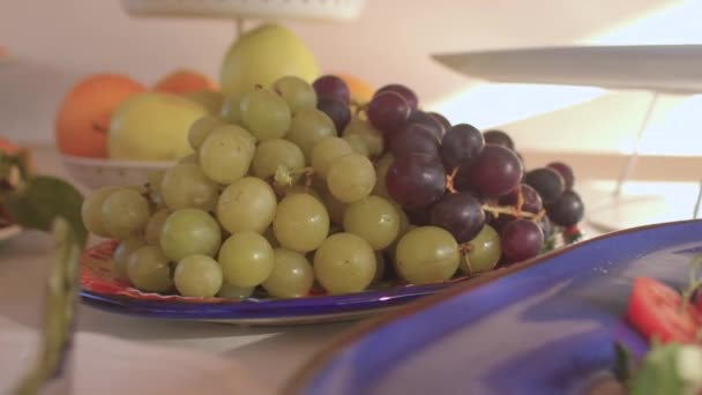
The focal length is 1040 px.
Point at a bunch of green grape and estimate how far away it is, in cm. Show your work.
Position in the image: (279, 208)
Endpoints: (82, 208), (480, 211)
Size in the image = √((480 − 82)² + (211 − 208)²) = 398 px
Actual size ≈ 18.6 cm
Depth = focal length × actual size / size in the image = 1040 × 18.6 / 398 = 48.6 cm
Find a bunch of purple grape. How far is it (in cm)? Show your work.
Position in the image: (462, 178)
Endpoints: (314, 86), (575, 231)
Size in the image = √((575 − 314)² + (231 − 86)²) = 299 px
Actual size ≈ 14.4 cm
Depth = focal length × actual size / size in the image = 1040 × 14.4 / 299 = 50.1 cm
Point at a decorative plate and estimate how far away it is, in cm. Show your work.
Position in the image: (233, 311)
Endpoints: (84, 290), (462, 280)
Size in the image = √((462 − 84)² + (290 − 280)²) = 378 px
Actual size ≈ 16.3 cm
Depth = focal length × actual size / size in the image = 1040 × 16.3 / 378 = 44.8 cm
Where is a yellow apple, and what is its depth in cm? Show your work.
Position in the image: (152, 127)
Endpoints: (107, 141), (207, 110)
Size in the image = √((207 − 107)² + (141 − 110)²) = 105 px
Actual size ≈ 6.7 cm
Depth = focal length × actual size / size in the image = 1040 × 6.7 / 105 = 66.4 cm
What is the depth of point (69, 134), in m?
0.744
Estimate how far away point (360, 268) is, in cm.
47.1
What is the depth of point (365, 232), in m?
0.485
